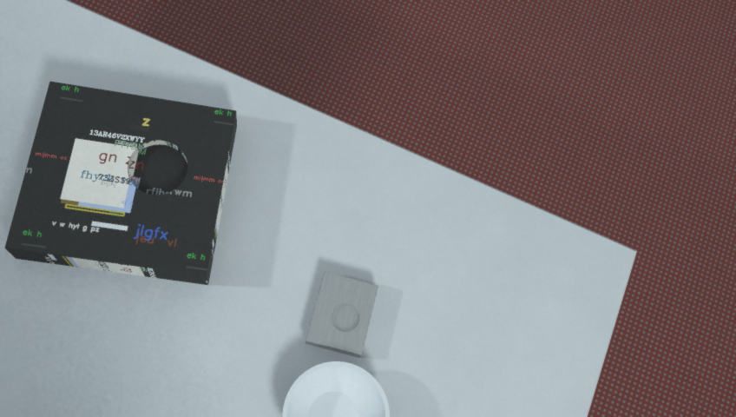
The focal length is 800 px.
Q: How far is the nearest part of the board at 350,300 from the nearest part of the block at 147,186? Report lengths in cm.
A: roughly 9cm
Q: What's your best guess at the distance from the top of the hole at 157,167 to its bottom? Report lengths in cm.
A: roughly 1cm
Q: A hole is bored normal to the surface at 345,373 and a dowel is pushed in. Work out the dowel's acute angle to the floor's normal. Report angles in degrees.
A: roughly 55°
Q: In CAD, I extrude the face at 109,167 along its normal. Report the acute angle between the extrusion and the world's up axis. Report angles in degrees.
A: roughly 0°
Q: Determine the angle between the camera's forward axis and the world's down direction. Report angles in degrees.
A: roughly 20°
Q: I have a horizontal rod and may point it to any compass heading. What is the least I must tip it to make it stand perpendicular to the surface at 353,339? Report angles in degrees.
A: roughly 90°
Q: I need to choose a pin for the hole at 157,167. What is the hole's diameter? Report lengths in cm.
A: roughly 5cm
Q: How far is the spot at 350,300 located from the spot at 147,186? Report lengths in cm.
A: roughly 20cm
